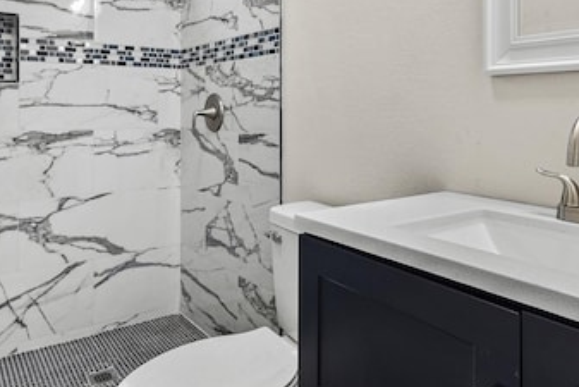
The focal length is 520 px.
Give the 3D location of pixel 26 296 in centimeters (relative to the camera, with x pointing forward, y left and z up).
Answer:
(235, 115, -44)

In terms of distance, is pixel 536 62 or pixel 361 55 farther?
pixel 361 55

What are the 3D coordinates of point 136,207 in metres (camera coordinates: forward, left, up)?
(2.58, 0.75, -0.06)

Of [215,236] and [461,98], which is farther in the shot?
[215,236]

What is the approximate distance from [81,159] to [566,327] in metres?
2.21

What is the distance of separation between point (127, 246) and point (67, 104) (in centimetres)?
74

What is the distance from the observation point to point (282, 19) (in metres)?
1.90

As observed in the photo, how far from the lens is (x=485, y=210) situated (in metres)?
1.12

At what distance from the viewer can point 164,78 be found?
101 inches

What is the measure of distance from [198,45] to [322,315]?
1772 millimetres

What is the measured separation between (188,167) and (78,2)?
0.93m

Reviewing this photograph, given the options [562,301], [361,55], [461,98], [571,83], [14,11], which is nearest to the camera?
[562,301]

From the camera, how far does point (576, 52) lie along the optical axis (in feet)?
3.48

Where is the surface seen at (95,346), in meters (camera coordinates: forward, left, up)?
(2.44, 0.87, -0.67)

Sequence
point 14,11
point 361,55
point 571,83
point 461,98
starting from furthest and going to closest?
1. point 14,11
2. point 361,55
3. point 461,98
4. point 571,83

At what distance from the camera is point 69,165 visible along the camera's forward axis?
93.4 inches

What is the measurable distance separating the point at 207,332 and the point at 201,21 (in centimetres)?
148

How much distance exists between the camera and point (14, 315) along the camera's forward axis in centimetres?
233

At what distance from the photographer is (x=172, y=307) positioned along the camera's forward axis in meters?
2.76

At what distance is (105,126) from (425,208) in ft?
5.85

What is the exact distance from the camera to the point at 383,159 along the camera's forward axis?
1546 mm

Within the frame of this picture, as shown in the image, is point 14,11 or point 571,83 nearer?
point 571,83

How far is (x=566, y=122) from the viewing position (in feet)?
3.62
